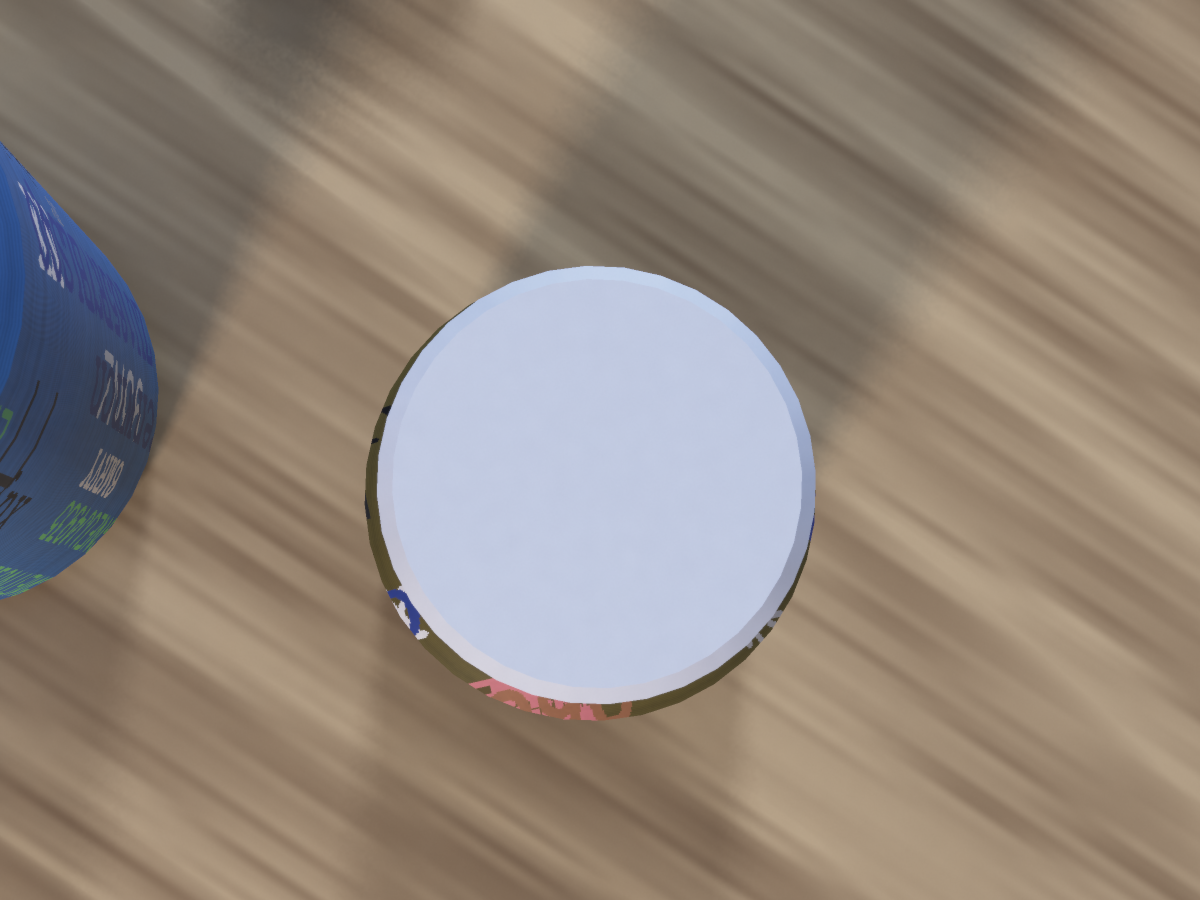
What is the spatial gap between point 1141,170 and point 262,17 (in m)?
0.152

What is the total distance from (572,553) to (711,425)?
2.4 cm

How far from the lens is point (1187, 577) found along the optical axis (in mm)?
414

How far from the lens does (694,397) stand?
30.9 centimetres

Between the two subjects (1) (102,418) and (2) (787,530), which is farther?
(1) (102,418)

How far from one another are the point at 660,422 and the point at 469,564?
3.0 cm

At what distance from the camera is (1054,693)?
411 millimetres

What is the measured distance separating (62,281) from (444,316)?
10.7cm

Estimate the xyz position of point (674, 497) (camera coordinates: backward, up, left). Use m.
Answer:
(-0.307, -0.006, -0.009)

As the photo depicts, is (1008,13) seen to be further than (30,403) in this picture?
Yes

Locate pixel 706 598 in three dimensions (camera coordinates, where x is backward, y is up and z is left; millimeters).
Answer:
(-307, -19, -13)

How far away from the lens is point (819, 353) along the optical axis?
41.4cm

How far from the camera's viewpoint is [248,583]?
0.406 m

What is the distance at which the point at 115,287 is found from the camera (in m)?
0.373

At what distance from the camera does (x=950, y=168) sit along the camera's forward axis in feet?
1.372

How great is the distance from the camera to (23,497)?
326 millimetres
